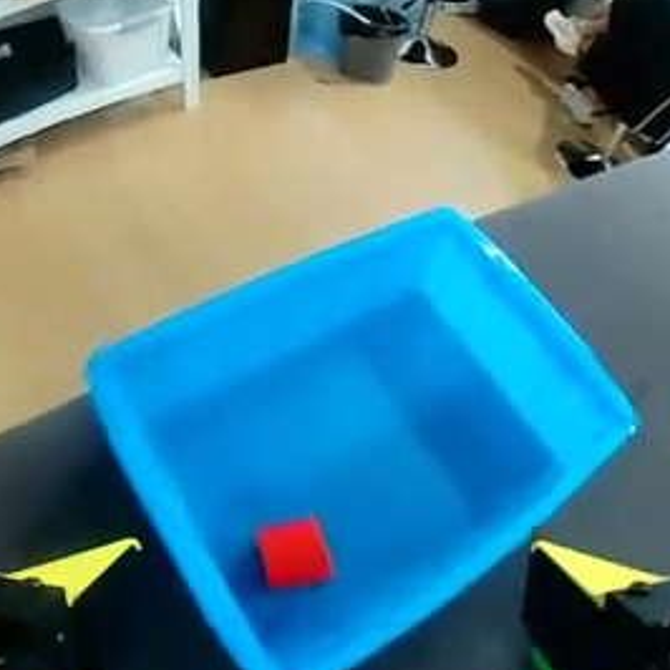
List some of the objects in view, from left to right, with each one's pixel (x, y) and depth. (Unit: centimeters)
- red cube: [290, 552], 22.6 cm
- gray trash can: [374, 36], 163.4 cm

